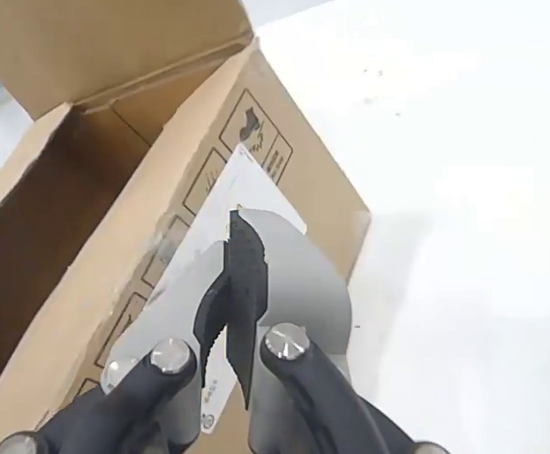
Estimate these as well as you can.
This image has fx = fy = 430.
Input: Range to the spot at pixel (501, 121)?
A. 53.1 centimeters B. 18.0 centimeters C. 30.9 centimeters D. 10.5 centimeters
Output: C.
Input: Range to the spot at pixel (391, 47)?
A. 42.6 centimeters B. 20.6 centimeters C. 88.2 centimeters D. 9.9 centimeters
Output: A.
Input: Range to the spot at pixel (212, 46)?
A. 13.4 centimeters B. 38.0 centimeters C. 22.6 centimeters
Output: C.
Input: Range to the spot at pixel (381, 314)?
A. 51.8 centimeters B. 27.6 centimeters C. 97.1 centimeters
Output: B.
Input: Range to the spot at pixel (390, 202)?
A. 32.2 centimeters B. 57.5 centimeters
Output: A.
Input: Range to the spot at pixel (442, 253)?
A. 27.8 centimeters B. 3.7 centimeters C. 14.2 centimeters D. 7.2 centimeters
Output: A.
